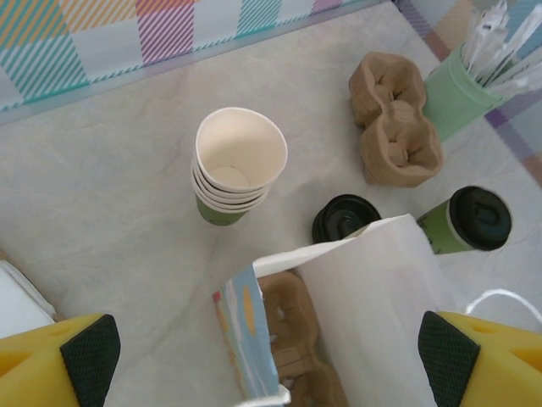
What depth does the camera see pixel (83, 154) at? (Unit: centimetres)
Approximately 44.6 cm.
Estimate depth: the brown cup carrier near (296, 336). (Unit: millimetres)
Approximately 418 mm.
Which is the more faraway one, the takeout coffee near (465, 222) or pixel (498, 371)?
The takeout coffee near (465, 222).
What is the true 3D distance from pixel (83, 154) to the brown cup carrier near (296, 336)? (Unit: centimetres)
Approximately 36.9 cm.
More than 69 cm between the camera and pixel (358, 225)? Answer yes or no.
No.
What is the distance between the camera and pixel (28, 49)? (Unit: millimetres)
Approximately 401 mm.
